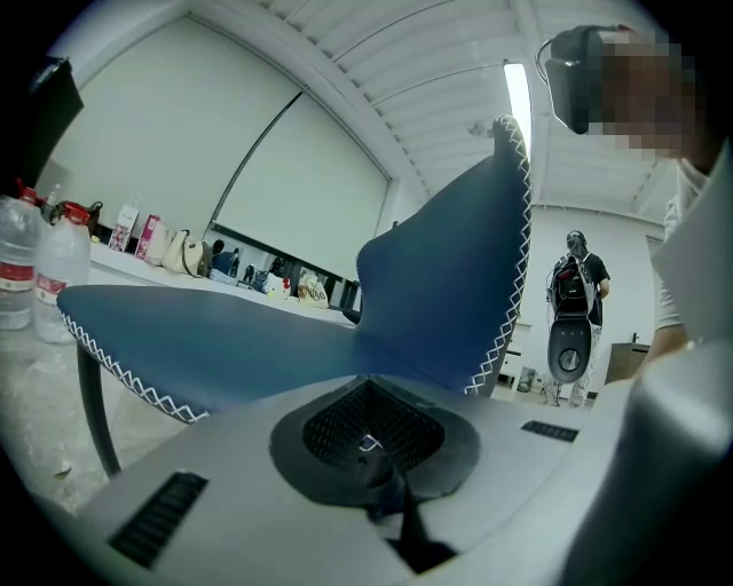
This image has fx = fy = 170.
What's nearer the camera in this picture, the spot at [243, 220] or the spot at [391, 226]?
A: the spot at [391, 226] B: the spot at [243, 220]
Answer: B
What distance separates the spot at [328, 206] from the camera?
A: 3.5m B: 1.8m C: 13.4m D: 6.8m
Answer: B
Under 1m from the camera, the spot at [379, 135]?
A: Yes B: No
Answer: B
In this image, which is closer: the spot at [403, 181] or the spot at [313, 272]?
A: the spot at [403, 181] B: the spot at [313, 272]
Answer: B
I want to know how far the spot at [364, 150] is from the camera.
A: 2.9m B: 2.0m
Answer: B
How distant is the spot at [328, 206] from the spot at [391, 226]?
A: 1.0m B: 0.5m
Answer: A
